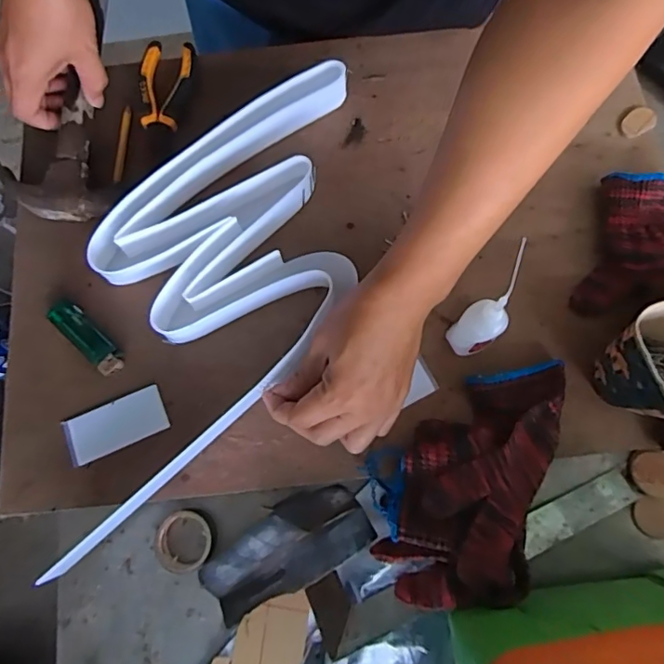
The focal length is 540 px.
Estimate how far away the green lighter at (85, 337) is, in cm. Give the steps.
Edge pixels: (54, 302), (118, 370)
True size across the view ≈ 8.1 cm
Size in pixels = √((118 − 54)² + (370 − 302)²) = 93 px
Distance = focal length × true size ÷ size in pixels = 540 × 8.1 ÷ 93 = 47.0 cm
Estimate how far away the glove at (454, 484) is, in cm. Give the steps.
Edge pixels: (476, 375), (476, 608)
True size across the view ≈ 17.2 cm
Size in pixels = 608 − 375 = 233 px
Distance = focal length × true size ÷ size in pixels = 540 × 17.2 ÷ 233 = 39.9 cm
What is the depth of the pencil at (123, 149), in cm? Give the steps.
Edge pixels: (128, 106), (116, 182)
True size across the view ≈ 7.4 cm
Size in pixels = √((128 − 116)² + (182 − 106)²) = 77 px
Distance = focal length × true size ÷ size in pixels = 540 × 7.4 ÷ 77 = 51.9 cm
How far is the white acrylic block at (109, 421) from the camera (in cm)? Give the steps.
Edge pixels: (67, 446), (164, 406)
True size across the view ≈ 8.6 cm
Size in pixels = √((164 − 67)² + (446 − 406)²) = 105 px
Distance = focal length × true size ÷ size in pixels = 540 × 8.6 ÷ 105 = 44.2 cm
